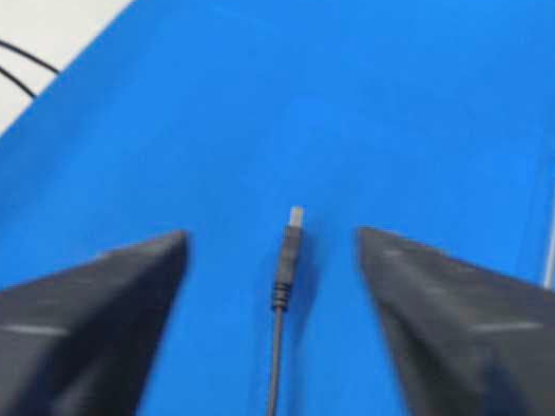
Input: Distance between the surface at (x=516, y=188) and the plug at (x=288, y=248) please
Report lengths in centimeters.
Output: 11.3
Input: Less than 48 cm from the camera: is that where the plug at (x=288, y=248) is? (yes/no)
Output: yes
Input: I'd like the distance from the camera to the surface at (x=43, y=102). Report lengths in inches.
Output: 12.9
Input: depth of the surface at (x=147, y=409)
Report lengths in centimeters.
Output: 23.7
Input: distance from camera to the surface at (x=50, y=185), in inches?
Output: 11.6
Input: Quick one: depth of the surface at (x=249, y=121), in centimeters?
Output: 32.6
